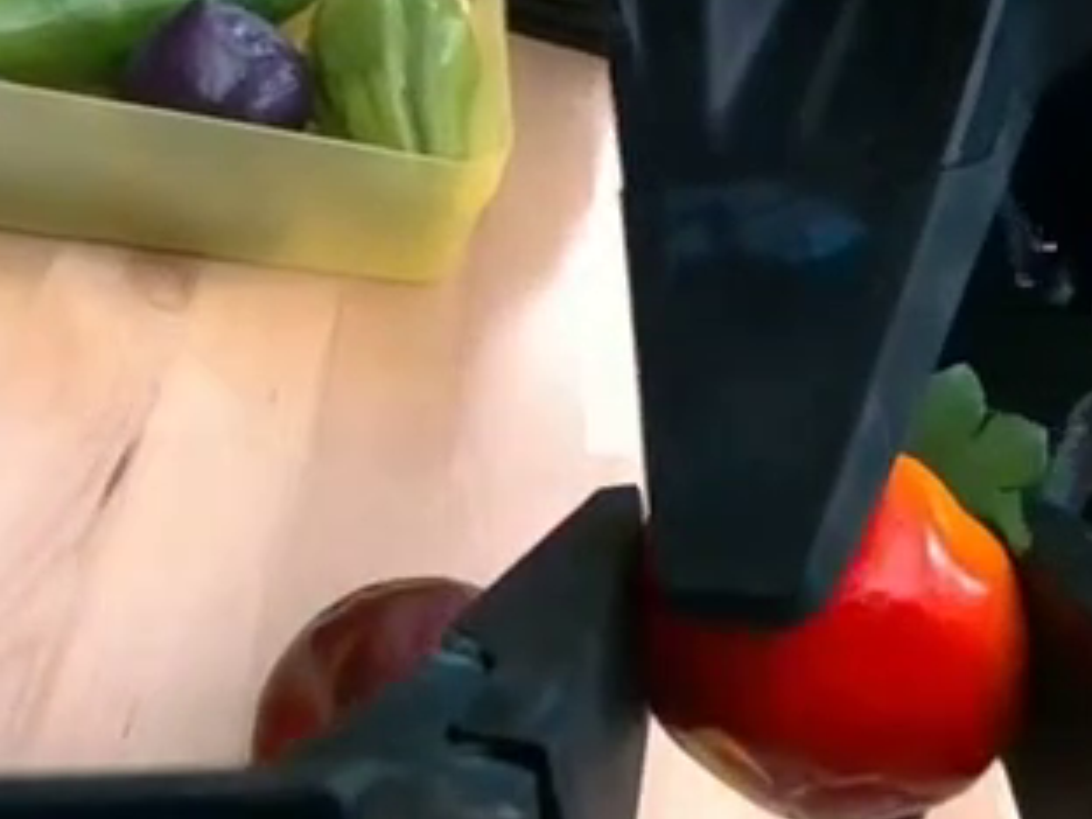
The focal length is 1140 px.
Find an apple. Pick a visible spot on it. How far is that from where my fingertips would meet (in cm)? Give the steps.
Where the fingertips would meet: pixel (795, 558), depth ≈ 10.9 cm
Apple: pixel (369, 638), depth ≈ 26.7 cm
Forward = object depth - fingertip depth = 26.7 - 10.9 = 15.8 cm
Right of the fingertips ≈ -8.5 cm
Down from the fingertips ≈ 4.6 cm
Straight-line distance = √(forward² + right² + down²) = √(15.8² + (-8.5)² + 4.6²) = 18.5 cm
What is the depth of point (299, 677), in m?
0.267
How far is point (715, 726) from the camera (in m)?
0.084
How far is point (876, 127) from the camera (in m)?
0.093
